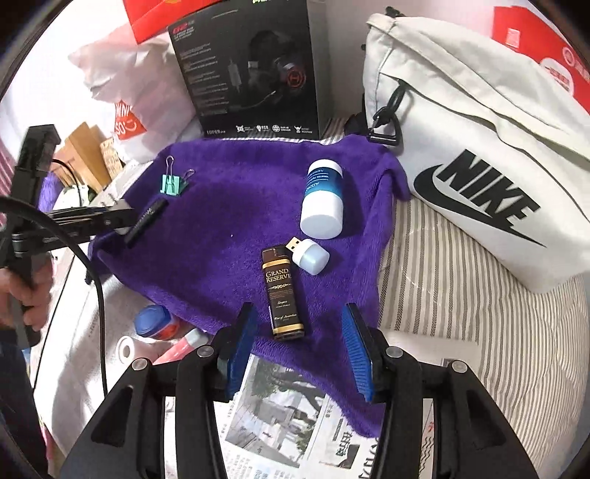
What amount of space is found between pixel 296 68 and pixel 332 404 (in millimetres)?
344

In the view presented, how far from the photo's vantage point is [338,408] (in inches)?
5.18

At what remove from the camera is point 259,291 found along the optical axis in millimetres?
184

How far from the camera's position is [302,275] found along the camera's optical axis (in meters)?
0.187

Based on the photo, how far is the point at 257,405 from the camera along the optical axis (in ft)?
0.454

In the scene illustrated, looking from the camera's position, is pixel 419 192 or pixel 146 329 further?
pixel 419 192

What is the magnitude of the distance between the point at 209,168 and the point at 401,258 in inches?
10.59

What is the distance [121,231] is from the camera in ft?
0.609

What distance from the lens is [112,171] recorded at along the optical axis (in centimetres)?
60.5

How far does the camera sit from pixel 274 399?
5.52 inches

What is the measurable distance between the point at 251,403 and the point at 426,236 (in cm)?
21.5

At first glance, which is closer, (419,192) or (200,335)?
(200,335)

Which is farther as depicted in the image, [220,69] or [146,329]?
[220,69]

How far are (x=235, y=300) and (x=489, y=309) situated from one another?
23.2 centimetres

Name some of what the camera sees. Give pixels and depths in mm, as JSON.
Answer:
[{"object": "white Nike bag", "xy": [478, 165], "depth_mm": 129}, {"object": "lighter", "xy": [282, 291], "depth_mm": 172}, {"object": "bottle", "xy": [323, 199], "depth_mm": 184}]

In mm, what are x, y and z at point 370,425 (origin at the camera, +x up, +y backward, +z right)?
(-112, -108, 45)

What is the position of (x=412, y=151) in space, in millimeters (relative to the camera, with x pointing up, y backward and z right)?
(91, -175, 104)

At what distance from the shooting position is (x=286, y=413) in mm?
133
